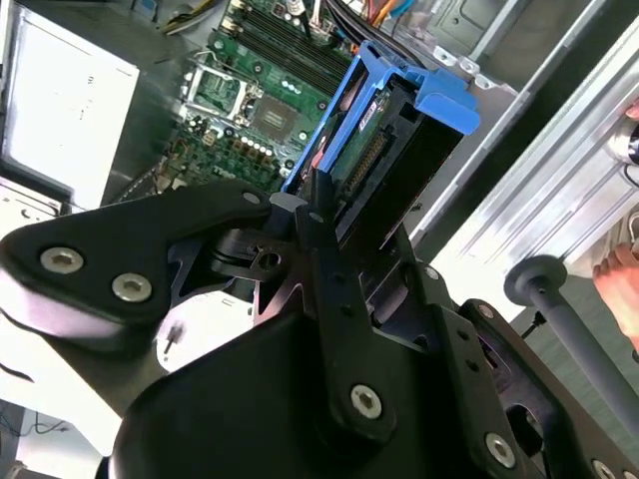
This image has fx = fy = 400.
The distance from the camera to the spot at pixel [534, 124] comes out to 0.265 m.
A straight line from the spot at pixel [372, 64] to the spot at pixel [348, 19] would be 0.194 m long.
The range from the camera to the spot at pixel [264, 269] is 0.111 m.
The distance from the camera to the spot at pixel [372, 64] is 0.156 m.
